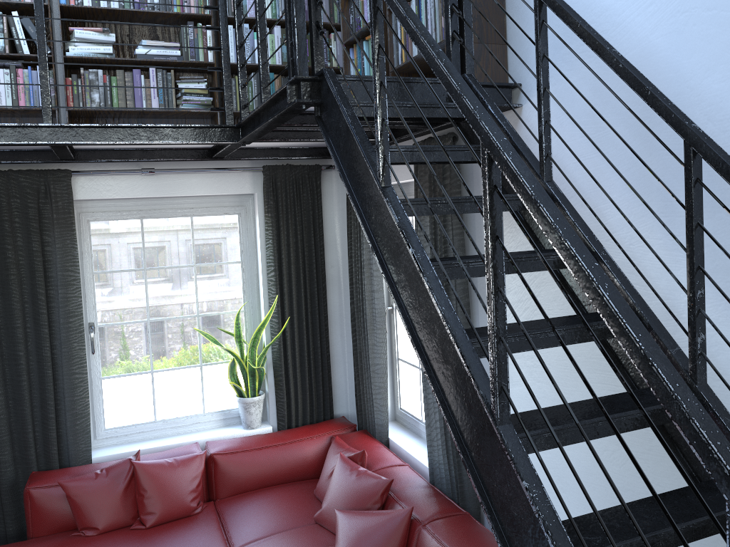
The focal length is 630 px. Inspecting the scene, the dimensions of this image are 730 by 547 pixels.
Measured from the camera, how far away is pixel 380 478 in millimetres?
3231

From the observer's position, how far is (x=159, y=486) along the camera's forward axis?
3.50m

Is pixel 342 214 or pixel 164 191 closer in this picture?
pixel 164 191

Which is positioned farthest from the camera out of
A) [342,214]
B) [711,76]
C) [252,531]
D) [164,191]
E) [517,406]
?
[342,214]

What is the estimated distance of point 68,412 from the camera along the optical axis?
12.4 ft

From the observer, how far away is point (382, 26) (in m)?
1.78

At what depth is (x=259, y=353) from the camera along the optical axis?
14.6ft

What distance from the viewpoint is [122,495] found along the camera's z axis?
137 inches

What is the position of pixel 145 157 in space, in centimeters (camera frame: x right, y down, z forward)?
(-137, -57, 396)

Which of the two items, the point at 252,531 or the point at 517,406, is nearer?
the point at 517,406

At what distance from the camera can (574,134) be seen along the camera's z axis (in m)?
2.29

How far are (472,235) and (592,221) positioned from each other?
81cm

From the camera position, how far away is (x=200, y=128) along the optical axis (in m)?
3.23

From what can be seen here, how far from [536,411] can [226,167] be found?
3.15m

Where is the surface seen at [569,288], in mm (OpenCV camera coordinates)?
(628, 125, 1936)

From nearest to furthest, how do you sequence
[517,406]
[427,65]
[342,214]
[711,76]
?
[711,76]
[517,406]
[427,65]
[342,214]

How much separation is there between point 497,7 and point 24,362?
126 inches

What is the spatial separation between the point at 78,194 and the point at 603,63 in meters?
3.11

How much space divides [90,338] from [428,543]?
2.45 meters

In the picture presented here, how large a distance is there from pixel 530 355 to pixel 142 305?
8.68 ft

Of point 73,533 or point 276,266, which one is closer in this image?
point 73,533

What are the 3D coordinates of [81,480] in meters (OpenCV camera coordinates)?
(-1.55, 1.27, 3.46)

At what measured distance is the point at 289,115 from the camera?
249cm
